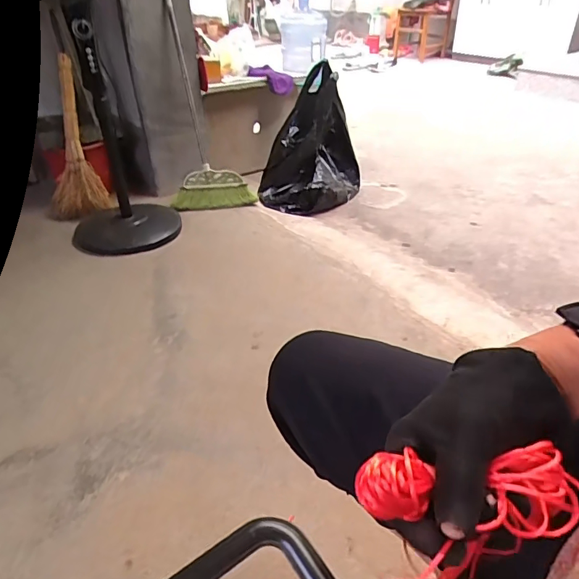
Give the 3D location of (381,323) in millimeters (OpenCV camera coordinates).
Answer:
(251, 94, 1238)

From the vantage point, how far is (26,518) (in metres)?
0.781

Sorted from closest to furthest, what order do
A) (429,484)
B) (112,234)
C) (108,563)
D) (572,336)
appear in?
(429,484), (572,336), (108,563), (112,234)

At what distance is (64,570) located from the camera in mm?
746

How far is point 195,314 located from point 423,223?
0.987m

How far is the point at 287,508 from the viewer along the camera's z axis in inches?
33.29

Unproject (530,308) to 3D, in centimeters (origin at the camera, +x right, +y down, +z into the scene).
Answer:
(69.5, 5.4, 130.6)

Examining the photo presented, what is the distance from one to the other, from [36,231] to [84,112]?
1.567 feet

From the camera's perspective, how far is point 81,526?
0.788 metres

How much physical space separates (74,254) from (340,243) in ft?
3.037

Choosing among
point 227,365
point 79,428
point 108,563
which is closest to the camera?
point 108,563

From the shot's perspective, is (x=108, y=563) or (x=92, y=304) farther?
(x=92, y=304)

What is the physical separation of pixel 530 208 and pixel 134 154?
1.602m

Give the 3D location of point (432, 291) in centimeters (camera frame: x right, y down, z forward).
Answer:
(43.7, 0.7, 138.6)

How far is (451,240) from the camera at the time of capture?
1647 mm

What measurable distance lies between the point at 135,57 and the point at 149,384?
125.4 centimetres

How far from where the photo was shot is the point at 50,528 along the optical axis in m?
0.780

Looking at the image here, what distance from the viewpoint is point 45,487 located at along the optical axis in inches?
32.48

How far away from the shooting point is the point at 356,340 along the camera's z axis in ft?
1.726

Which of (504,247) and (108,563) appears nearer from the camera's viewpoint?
(108,563)

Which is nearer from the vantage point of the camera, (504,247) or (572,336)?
(572,336)

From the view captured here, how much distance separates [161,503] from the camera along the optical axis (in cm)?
83.2

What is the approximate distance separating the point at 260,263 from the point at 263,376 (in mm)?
466
